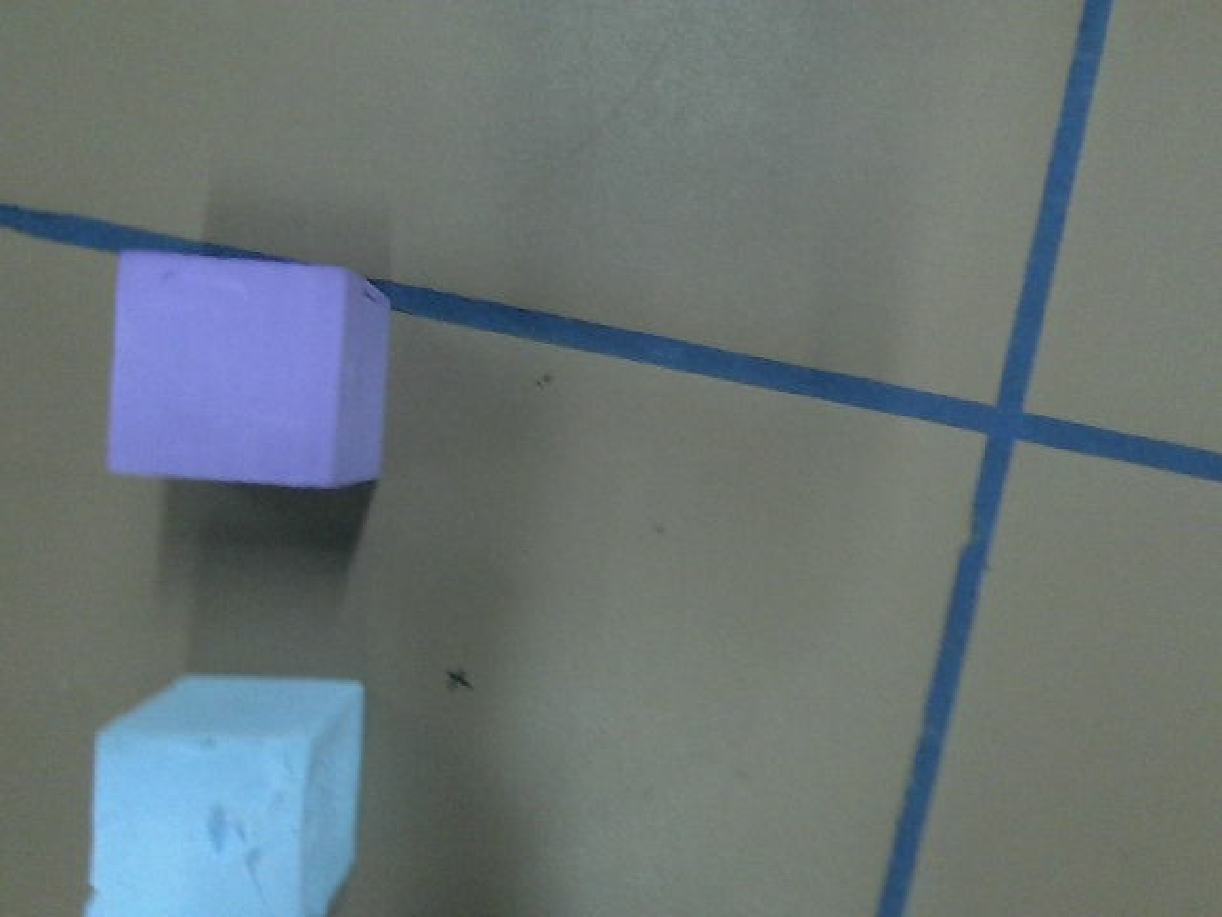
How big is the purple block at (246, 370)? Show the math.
True size ≈ 7.5 cm
Edges: (113, 361), (383, 381)
Size in the image = sqrt((383 - 113)^2 + (381 - 361)^2) = 271 px
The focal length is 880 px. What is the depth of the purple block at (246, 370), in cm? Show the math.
Distance = focal length * true size / size in the image = 880 * 7.5 / 271 = 24.4 cm
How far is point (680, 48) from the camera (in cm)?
29.8
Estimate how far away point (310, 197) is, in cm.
29.4
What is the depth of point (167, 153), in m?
0.291
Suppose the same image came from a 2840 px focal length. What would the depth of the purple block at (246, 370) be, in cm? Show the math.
Distance = focal length * true size / size in the image = 2840 * 7.5 / 271 = 78.6 cm
